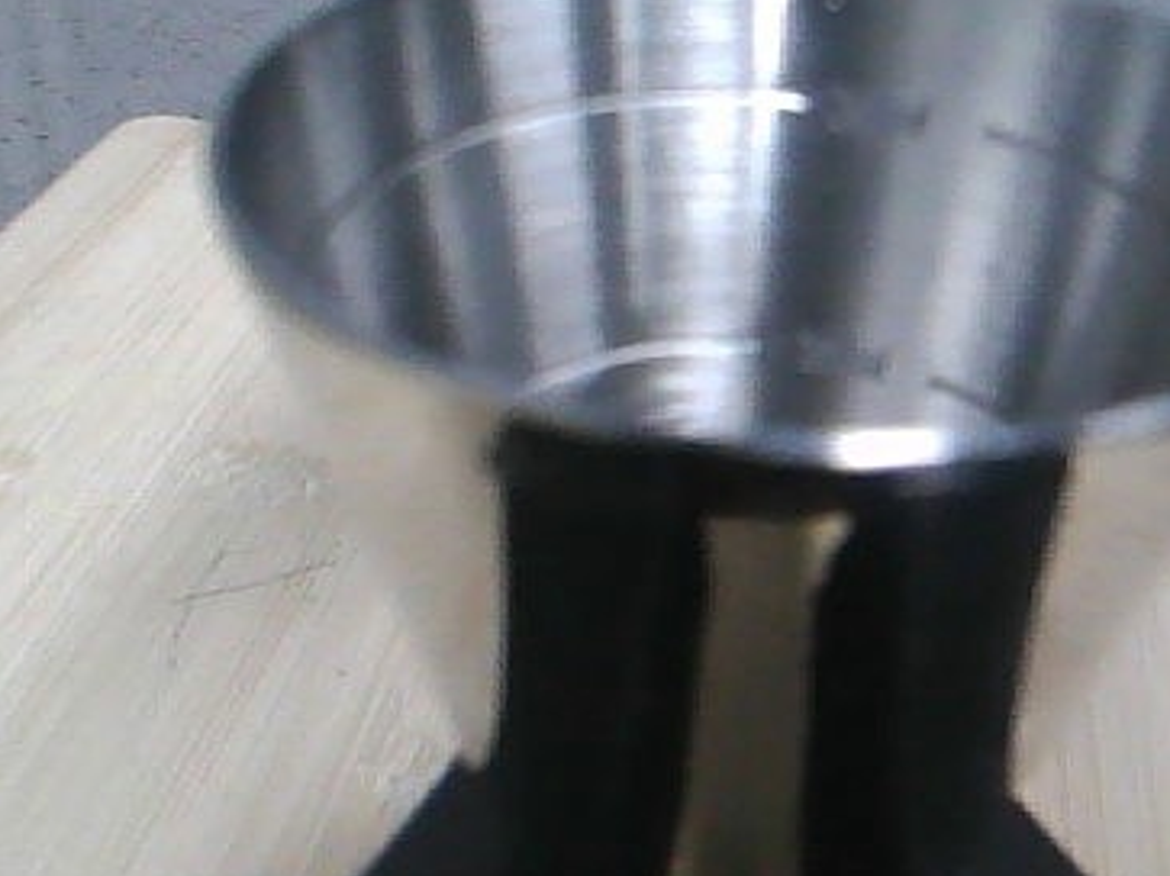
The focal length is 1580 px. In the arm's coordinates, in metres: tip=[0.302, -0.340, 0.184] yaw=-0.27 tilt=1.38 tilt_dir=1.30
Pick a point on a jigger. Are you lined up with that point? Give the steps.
Jigger: at (752, 281)
Spot straight below the gripper: (715, 767)
Gap right in the image ≈ 0.000 m
Gap up in the image ≈ -0.006 m (measured parallel to the ground, though from here the point appears above the landing spot)
Image right, in the arm's axes = (cos(yaw), sin(yaw)) = (cos(-0.27), sin(-0.27)) = (0.964, -0.267)
Image up, in the arm's axes = (-sin(yaw), cos(yaw)) = (0.267, 0.964)
Move = gap right × image right + gap up × image up = 0.000 × (0.964, -0.267) + (-0.006) × (0.267, 0.964) = (-0.002, -0.006) m
New position = tip + move = (0.302, -0.340) + (-0.002, -0.006) = (0.300, -0.346) m
Distance to move = √((-0.002)² + (-0.006)²) = 0.006 m
Lined up (within 0.02 m)? 0.006 < 0.02, so yes
